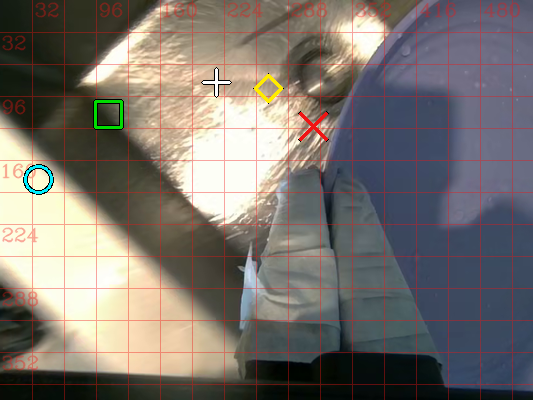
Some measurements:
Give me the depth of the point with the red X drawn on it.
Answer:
540 millimeters
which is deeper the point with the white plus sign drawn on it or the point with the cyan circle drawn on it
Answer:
the point with the white plus sign drawn on it
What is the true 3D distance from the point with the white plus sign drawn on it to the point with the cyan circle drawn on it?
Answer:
291 millimeters
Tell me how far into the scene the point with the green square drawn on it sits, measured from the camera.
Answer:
535 millimeters
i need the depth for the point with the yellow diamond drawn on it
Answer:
536 millimeters
